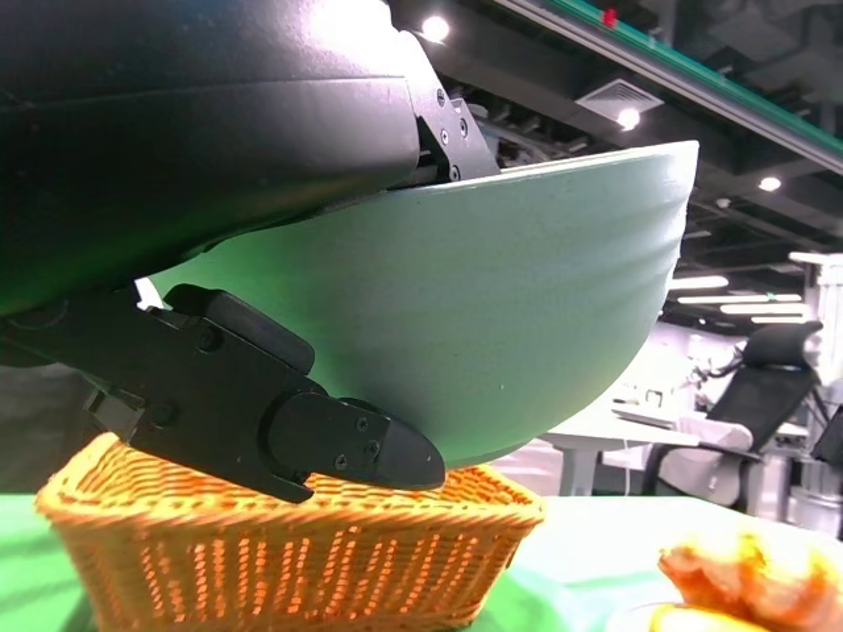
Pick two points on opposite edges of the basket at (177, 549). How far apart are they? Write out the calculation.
Real span ≈ 24.2 cm
Opposite edges: (58, 533), (528, 533)
Span in the image = 528 - 58 = 470 px
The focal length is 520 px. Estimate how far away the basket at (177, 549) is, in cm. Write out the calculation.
Distance from the camera = focal length · real span / span in the image = 520 · 24.2 / 470 = 26.8 cm
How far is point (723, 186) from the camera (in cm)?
429.6
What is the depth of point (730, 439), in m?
1.68
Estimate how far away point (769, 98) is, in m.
3.50
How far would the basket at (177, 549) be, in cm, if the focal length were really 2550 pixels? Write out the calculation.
Distance from the camera = focal length · real span / span in the image = 2550 · 24.2 / 470 = 131.3 cm
